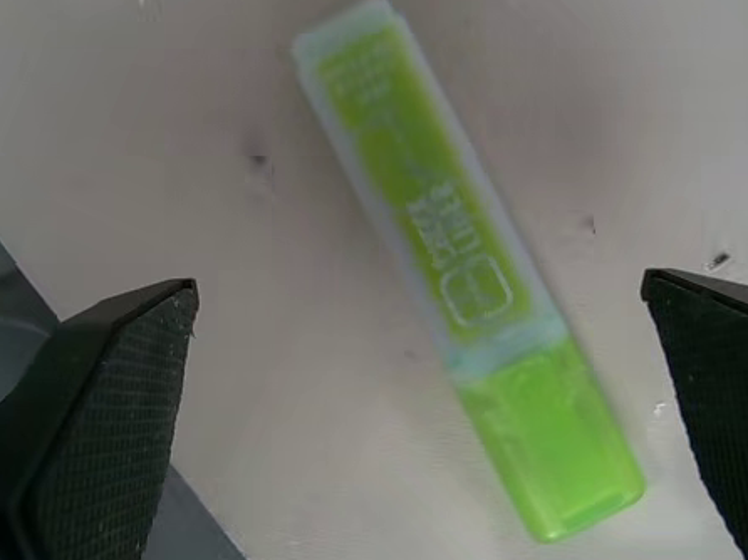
The real width of the green highlighter is roughly 2 centimeters.
The camera's distance to the green highlighter comes out to 14 centimeters.
Physically, the green highlighter is about 12 centimeters in length.
